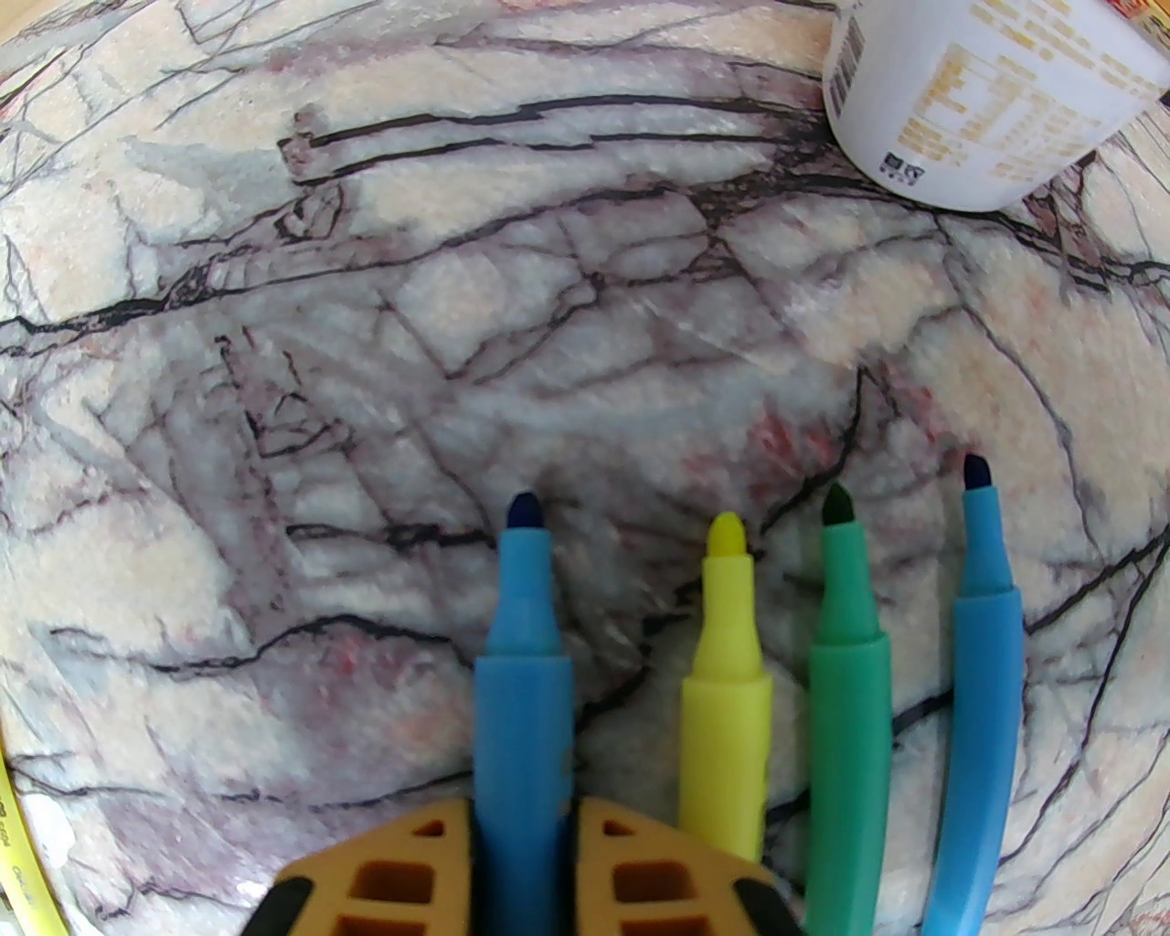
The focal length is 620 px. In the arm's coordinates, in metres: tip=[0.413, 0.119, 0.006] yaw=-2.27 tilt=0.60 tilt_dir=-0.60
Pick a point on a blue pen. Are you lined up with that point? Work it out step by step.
Blue pen: pixel (524, 639)
Spot straight below the gripper: (540, 778)
Error right in the picture: about -0.001 m
Error up in the picture: about 0.025 m
Picture right, in the arm's axes = (cos(yaw), sin(yaw)) = (cos(-2.27), sin(-2.27)) = (-0.644, -0.765)
Picture up, in the arm's axes = (-sin(yaw), cos(yaw)) = (0.765, -0.644)
Move = error right * picture right + error up * picture up = -0.001 * (-0.644, -0.765) + 0.025 * (0.765, -0.644) = (0.020, -0.015) m
Target = tip + move = (0.413, 0.119) + (0.020, -0.015) = (0.433, 0.104) m
Length of the move = sqrt(0.020^2 + (-0.015)^2) = 0.025 m
Lined up (within 0.02 m)? 0.025 >= 0.02, so no
